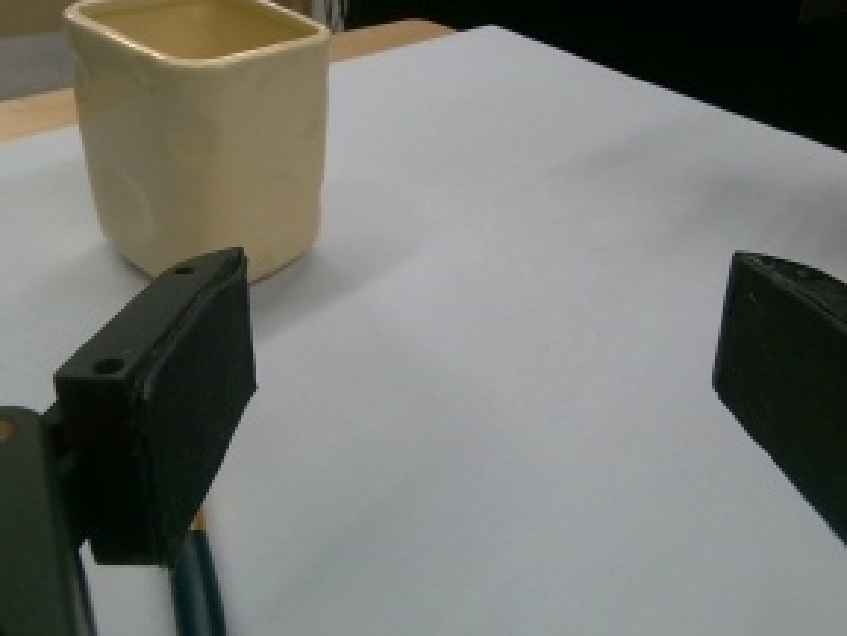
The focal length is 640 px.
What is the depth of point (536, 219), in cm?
39.0
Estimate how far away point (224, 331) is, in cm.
8.7
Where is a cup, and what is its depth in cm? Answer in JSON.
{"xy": [183, 178], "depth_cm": 24.2}
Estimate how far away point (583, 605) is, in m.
0.204
